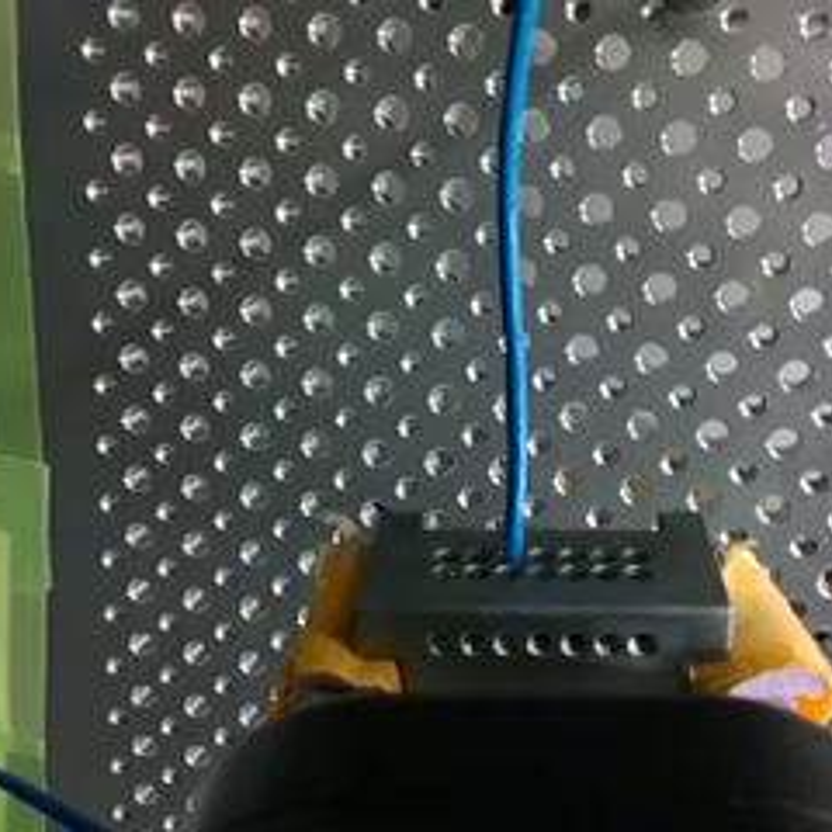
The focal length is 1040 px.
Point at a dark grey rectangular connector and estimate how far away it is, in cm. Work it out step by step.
Position in the image: (594, 618)
Endpoints: (358, 603), (726, 603)
Span in the image = 726 - 358 = 368 px
True span ≈ 4.4 cm
Depth = focal length · true span / span in the image = 1040 · 4.4 / 368 = 12.4 cm
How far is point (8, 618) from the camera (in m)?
0.366
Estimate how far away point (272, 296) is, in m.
0.313
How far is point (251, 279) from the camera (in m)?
0.313
